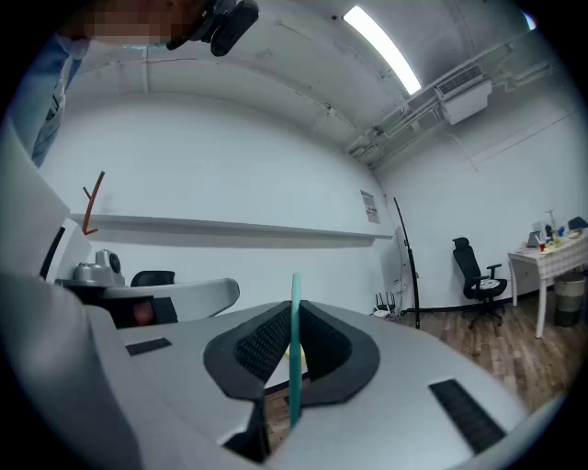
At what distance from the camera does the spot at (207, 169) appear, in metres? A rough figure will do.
~0.95 metres.
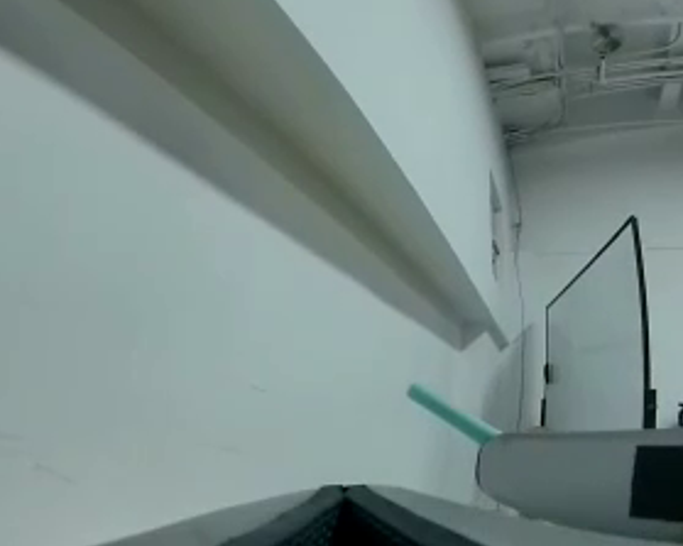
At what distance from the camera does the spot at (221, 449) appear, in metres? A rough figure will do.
~0.49 metres.
